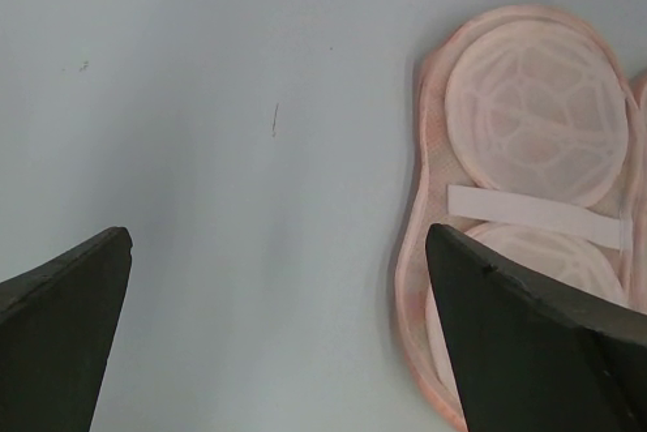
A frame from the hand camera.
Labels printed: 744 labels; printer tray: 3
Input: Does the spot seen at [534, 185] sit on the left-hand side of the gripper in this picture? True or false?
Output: false
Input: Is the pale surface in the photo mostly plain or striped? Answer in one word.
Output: Plain
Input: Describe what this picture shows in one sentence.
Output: Two dark gripper fingers are above a pale grey-blue surface, with a peach-pink fabric item that has round panels and a white strap on the right.
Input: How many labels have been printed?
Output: 744 labels
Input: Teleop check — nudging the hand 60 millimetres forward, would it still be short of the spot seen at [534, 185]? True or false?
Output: true
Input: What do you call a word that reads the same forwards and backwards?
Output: A palindrome
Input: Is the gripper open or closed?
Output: The gripper is open.
